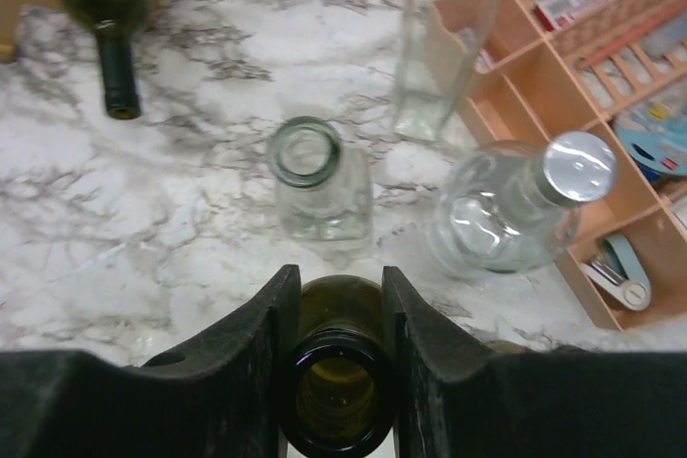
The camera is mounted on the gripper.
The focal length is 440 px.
Suppose a toss meant for the wine bottle at pixel (x=335, y=382) hit the silver lid at pixel (x=575, y=163) instead. Did it go wide to the right or left of the target, as seen by the camera?
Answer:
right
To widen the gap between the silver lid at pixel (x=575, y=163) and the wine bottle at pixel (x=335, y=382), which way in the picture should the silver lid at pixel (x=575, y=163) be slid, left or right?
Answer:
right
If the wine bottle at pixel (x=335, y=382) and the silver lid at pixel (x=575, y=163) were lined up directly in front of the lens without changing how far each is from it, which would be at least partly hidden, the silver lid at pixel (x=575, y=163) or the wine bottle at pixel (x=335, y=382)?
Answer:
the silver lid
A robot reported the silver lid at pixel (x=575, y=163) as the less distant object compared with the wine bottle at pixel (x=335, y=382). Was that report accurate?
Answer:
no
